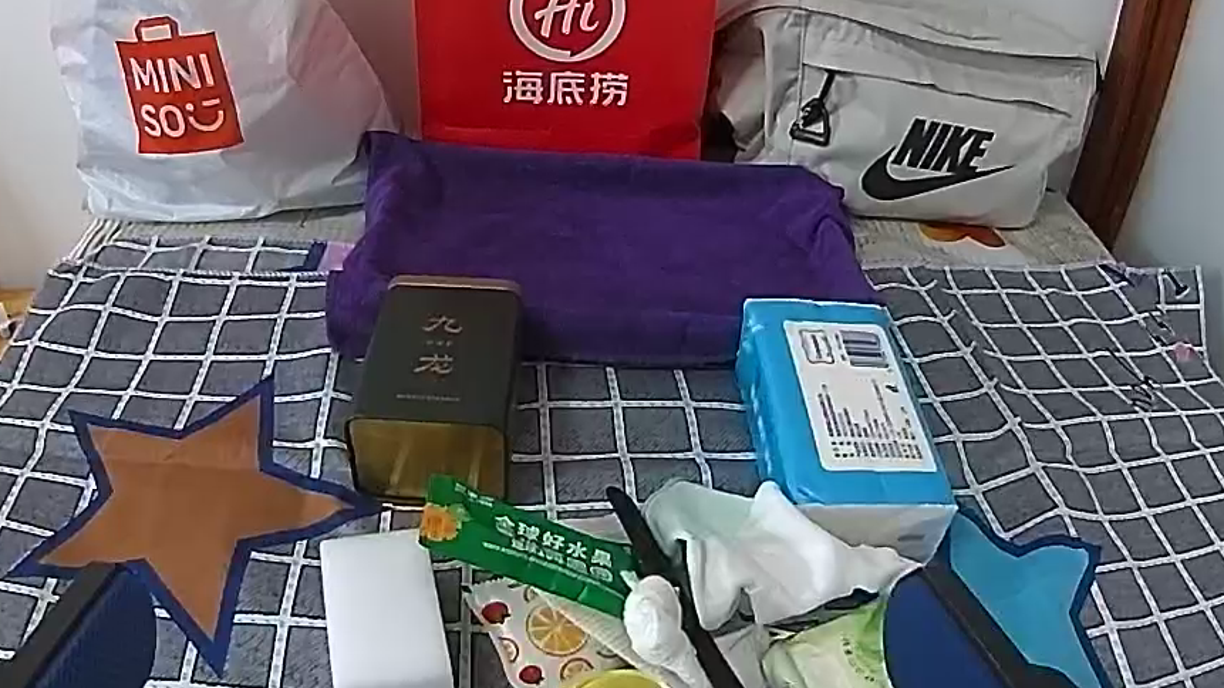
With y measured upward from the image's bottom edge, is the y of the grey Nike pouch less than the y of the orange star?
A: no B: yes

A

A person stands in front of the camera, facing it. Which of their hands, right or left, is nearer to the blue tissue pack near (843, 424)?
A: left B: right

A

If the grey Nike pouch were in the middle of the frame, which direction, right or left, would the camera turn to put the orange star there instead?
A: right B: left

B

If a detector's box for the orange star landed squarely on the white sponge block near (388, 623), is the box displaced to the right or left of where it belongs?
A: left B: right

B

